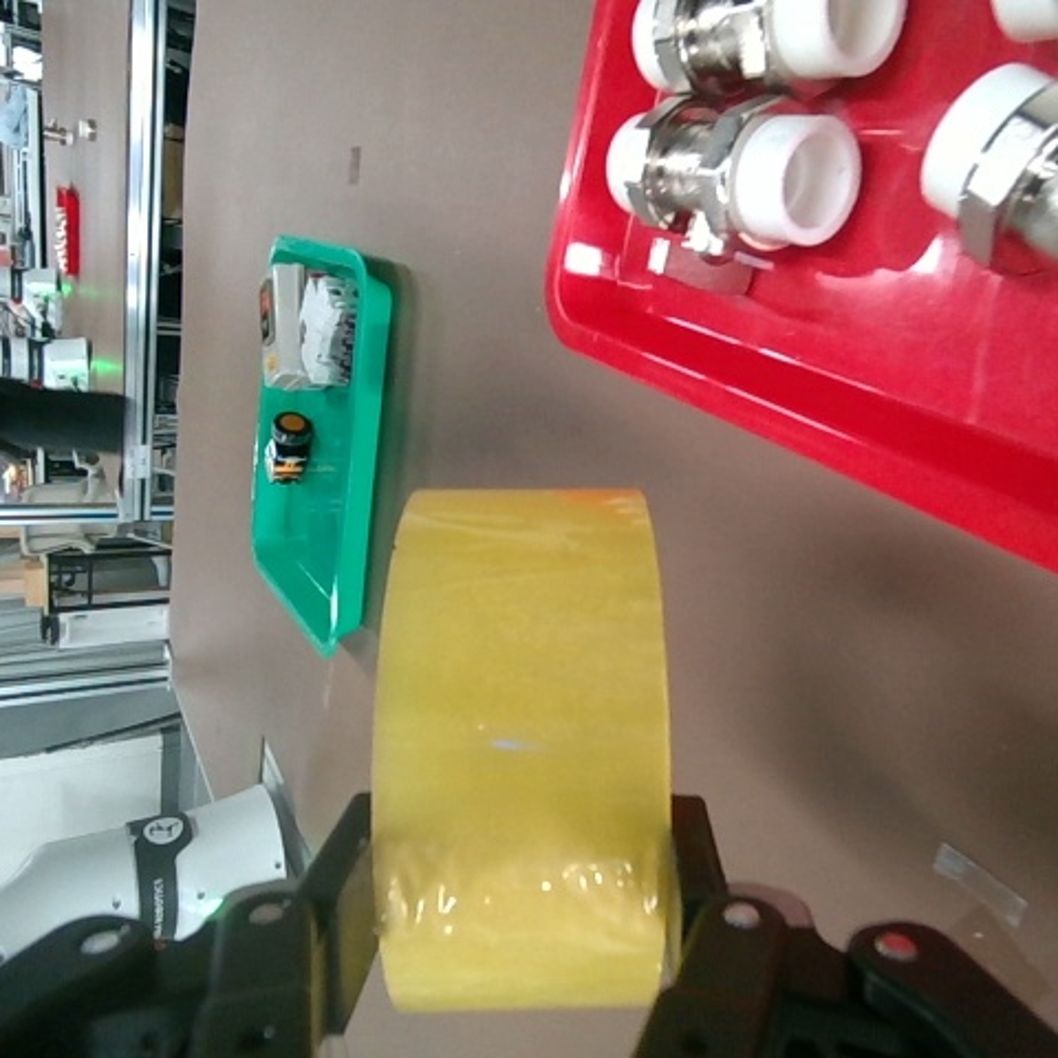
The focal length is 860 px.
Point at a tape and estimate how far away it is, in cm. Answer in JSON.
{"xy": [523, 783], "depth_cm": 13.8}
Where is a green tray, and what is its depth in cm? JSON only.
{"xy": [311, 523], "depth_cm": 81.4}
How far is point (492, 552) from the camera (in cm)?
15.5
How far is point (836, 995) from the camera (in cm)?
10.6
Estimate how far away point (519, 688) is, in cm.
14.2
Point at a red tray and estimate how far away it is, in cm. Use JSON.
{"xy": [948, 384], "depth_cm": 27.8}
